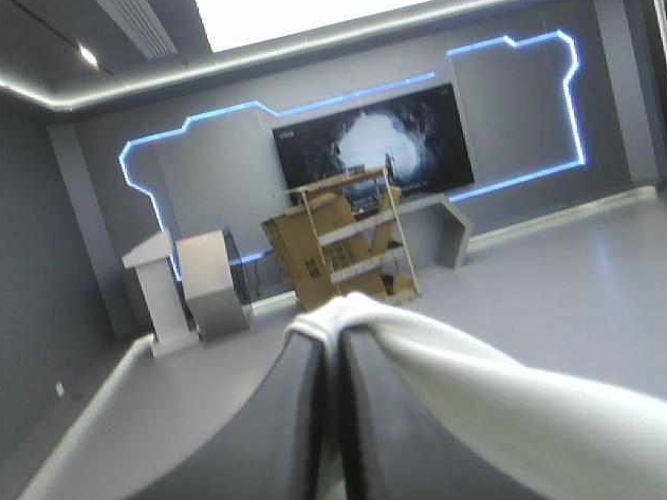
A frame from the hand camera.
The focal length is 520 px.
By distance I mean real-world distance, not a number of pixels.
- Euclidean distance point (218, 149) to point (115, 221): 1.31m
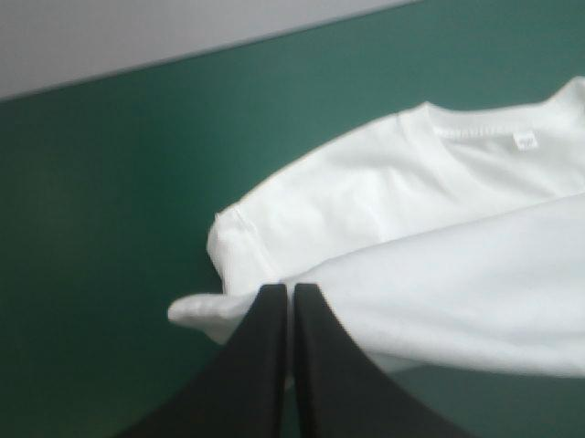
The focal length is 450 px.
- Euclidean distance point (492, 416) to point (100, 172): 0.35m
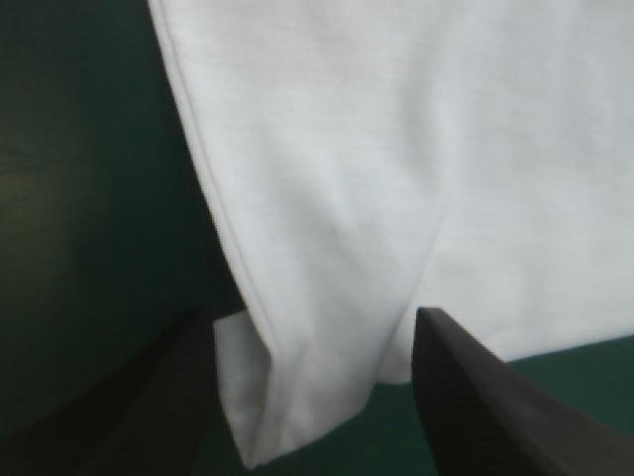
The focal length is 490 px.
- Euclidean distance point (21, 364) to point (18, 402): 0.01m
